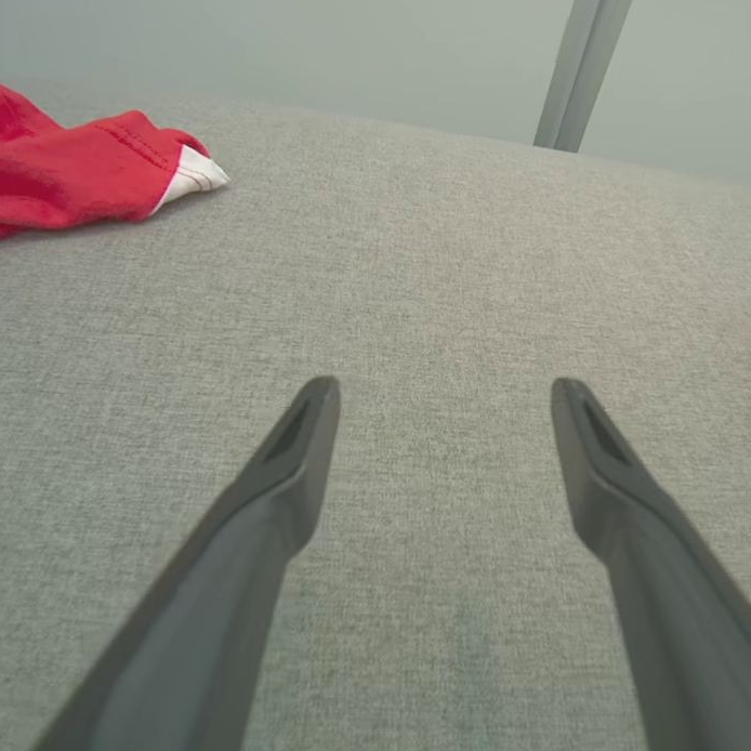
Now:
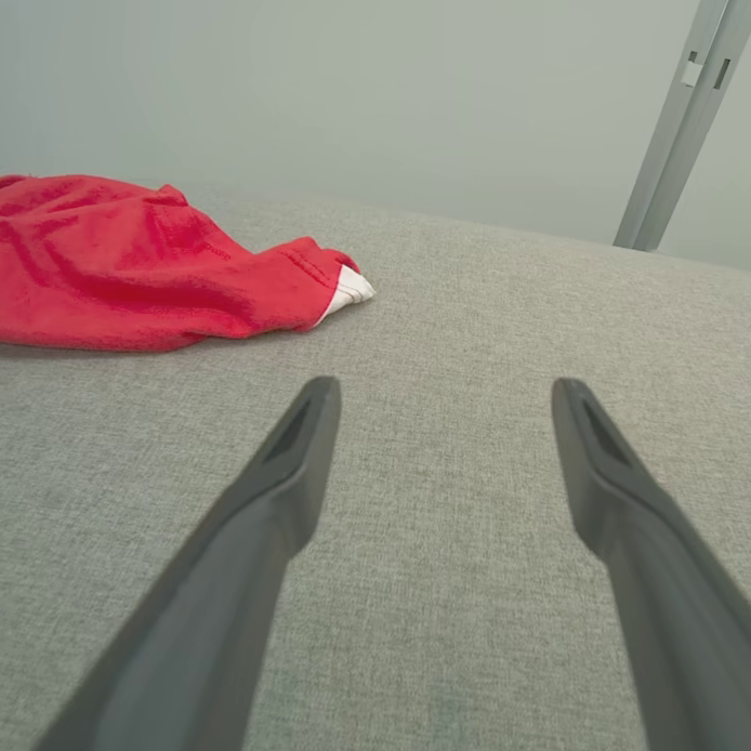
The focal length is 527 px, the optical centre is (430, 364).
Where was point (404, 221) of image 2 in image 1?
[281, 113]
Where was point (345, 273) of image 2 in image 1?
[188, 154]
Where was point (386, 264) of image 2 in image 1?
[251, 153]
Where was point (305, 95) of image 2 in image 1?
out of view
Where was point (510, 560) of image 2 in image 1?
[354, 443]
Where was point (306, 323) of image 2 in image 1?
[139, 210]
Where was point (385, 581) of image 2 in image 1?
[208, 473]
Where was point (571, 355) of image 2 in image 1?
[449, 240]
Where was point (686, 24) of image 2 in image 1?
out of view
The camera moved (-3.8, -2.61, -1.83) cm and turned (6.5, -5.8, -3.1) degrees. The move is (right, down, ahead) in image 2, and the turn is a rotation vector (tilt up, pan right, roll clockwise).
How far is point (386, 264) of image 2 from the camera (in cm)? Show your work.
Same point in image 1: (251, 153)
Lens distortion: small
Without the rotation = (251, 153) rotated by (-6.5, 5.8, 3.1) degrees = (323, 217)
Shift in x = 323 − 386 = -63 px
Pixels from centre = 323 − 430 = -107 px
Depth = (focal length × move right − pixels from centre × move ahead) ÷ shift = (527 × (-3.8) − (-107) × (-1.83)) ÷ (-63) = (-2002.6 − 195.81) ÷ (-63) = -2198.41 ÷ (-63) = 34.9 cm
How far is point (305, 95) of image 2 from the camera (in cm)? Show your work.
Same point in image 1: out of view, so can't triangulate
Depth by eye ≈ 67.8 cm
